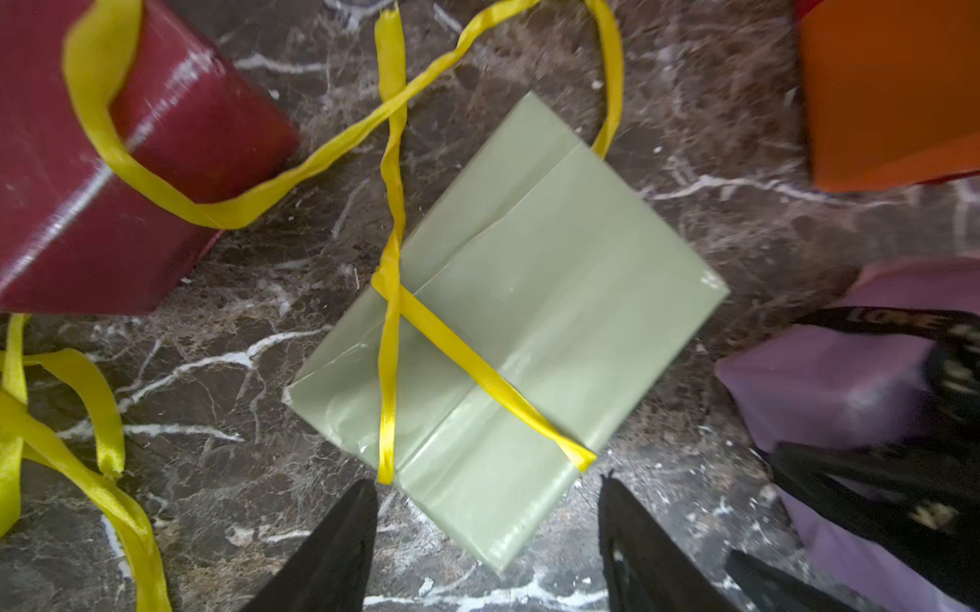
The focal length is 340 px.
Find which of the black ribbon at <890, 321> and the yellow ribbon at <390, 371> is closer to the robot's fingertips. Reply in plain English. Answer: Weighing the black ribbon at <890, 321> against the yellow ribbon at <390, 371>, the one closer to the hand is the yellow ribbon.
gripper axis vs the olive green box at <531, 317>: inside 1 centimeter? Write 1 for yes and 0 for no. Answer: 0
Would you say the dark red box at <115, 237> is left or right of the gripper? Reply in plain English. Answer: For alignment with the dark red box at <115, 237>, the direction of travel is left.
Determine the axial distance between the fingertips and the olive green box at <531, 317>. Reply in plain English. Answer: Along where the gripper points, the separation between its tips and the olive green box at <531, 317> is 7.6 centimeters.
What vertical offset, in the gripper frame, lies between the dark red box at <115, 237> and the gripper's approach axis? Reply in plain English. Answer: The TCP, moving up or down in the tool frame to center on the dark red box at <115, 237>, needs to go 4.4 centimeters up.
